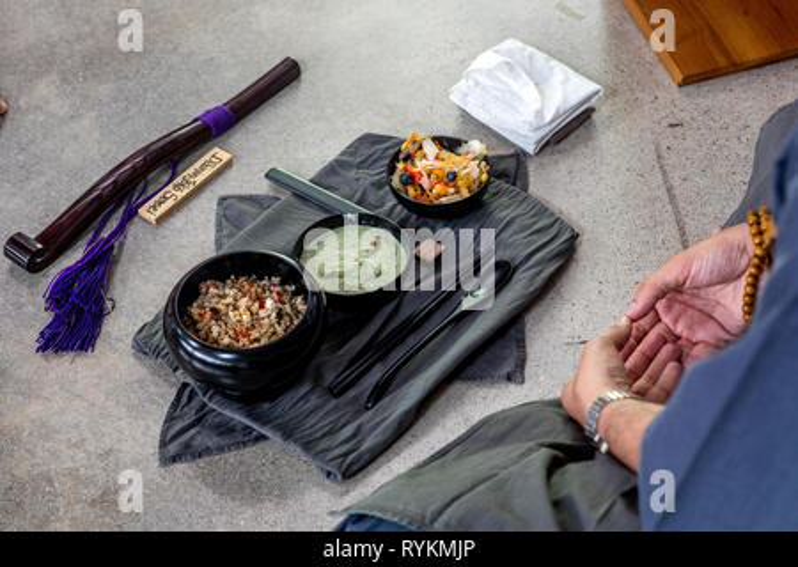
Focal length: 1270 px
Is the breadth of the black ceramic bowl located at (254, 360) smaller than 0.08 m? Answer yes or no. No
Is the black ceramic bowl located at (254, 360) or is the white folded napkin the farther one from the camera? The white folded napkin
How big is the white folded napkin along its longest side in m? 0.151 m
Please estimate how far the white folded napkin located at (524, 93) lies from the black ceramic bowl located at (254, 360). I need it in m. 0.465 m
